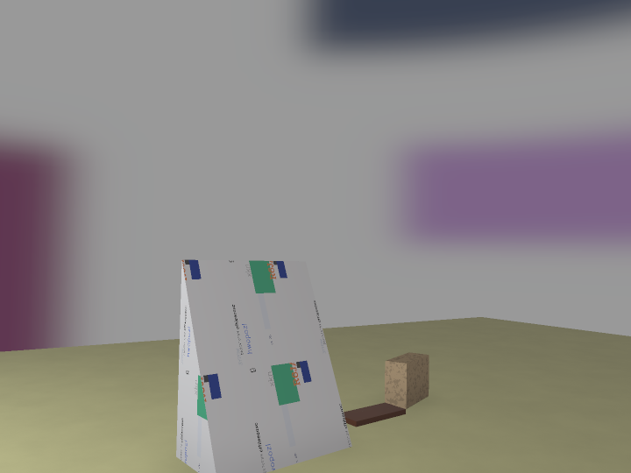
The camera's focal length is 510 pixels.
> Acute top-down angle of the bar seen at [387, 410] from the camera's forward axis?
52 degrees
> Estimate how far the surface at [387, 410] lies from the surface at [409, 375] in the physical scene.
5.4 cm
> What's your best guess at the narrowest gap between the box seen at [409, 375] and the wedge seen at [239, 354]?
12.3 cm
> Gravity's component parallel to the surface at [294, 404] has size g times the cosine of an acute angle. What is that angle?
24 degrees
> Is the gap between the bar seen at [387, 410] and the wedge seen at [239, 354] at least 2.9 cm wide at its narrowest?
yep
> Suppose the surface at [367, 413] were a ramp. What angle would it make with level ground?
1 degree
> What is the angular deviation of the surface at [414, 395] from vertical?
0 degrees
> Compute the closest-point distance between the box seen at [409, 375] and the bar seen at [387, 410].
0.7 cm
